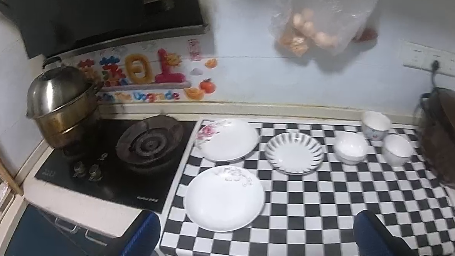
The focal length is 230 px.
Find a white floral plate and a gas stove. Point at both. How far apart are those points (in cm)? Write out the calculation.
White floral plate: at (225, 197), depth ≈ 61.0 cm
Gas stove: at (130, 165), depth ≈ 65.1 cm
Offset in the image plane ≈ 31.8 cm
Depth offset = 65.1 − 61.0 = 4.1 cm
Total distance = √(offset in the image plane² + depth offset²) = √(31.8² + 4.1²) = 32.1 cm
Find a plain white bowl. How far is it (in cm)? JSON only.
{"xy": [398, 149], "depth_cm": 66.2}
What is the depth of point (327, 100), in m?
0.827
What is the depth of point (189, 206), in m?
0.579
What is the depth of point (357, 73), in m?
0.739
